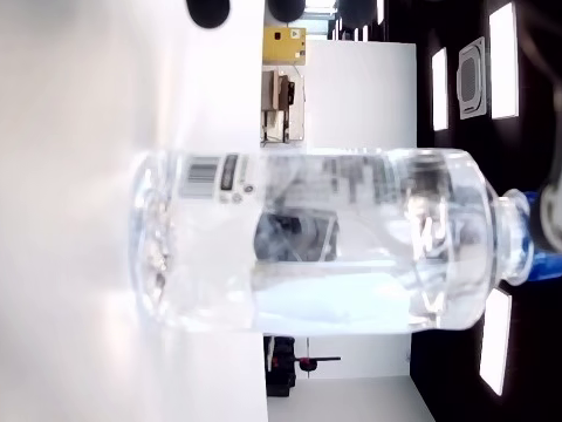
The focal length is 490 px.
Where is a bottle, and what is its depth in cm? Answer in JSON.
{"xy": [275, 240], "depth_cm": 13.8}
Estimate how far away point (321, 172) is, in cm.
15.0
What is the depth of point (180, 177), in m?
0.14
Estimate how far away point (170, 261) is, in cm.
13.4
